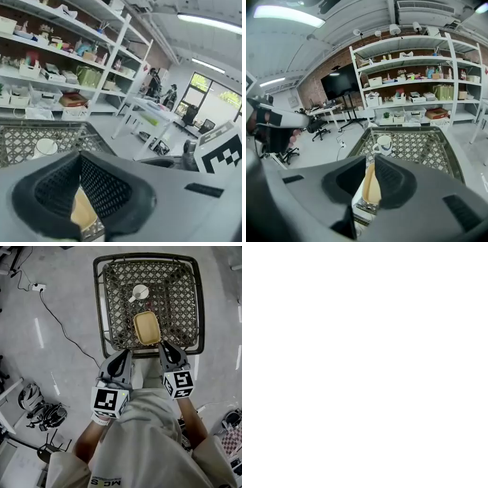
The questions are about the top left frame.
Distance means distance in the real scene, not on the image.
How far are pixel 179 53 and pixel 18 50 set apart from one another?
5.987 metres

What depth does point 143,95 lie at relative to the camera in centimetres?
368.5

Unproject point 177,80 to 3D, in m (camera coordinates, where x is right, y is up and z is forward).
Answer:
(2.848, 1.802, 5.738)

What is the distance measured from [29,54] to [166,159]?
1.622 m

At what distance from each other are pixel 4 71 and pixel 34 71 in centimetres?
34.4

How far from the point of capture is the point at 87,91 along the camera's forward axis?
2.555 meters

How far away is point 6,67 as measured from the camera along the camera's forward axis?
0.836 metres

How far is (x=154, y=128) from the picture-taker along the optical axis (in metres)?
1.743

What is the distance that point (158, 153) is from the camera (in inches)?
94.23

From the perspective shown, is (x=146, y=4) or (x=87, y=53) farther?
(x=146, y=4)

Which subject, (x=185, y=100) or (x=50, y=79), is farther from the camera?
(x=185, y=100)

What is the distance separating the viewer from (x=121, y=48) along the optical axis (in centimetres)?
178.2

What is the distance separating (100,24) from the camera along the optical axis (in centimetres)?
181.4

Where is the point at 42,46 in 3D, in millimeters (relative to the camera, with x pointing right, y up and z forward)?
(-810, 800, 926)

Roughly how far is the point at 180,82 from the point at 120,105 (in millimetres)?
4293

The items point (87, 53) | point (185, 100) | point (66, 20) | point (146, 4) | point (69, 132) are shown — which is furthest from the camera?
point (185, 100)

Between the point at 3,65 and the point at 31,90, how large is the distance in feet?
1.685

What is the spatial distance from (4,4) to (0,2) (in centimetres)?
7.0

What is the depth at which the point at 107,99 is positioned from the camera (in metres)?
3.134

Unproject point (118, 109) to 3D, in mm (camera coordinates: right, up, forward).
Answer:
(-51, 262, 2939)

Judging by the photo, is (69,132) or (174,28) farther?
(174,28)

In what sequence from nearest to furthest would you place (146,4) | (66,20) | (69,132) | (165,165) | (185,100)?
(165,165)
(69,132)
(66,20)
(146,4)
(185,100)

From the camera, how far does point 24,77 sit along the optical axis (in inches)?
37.11
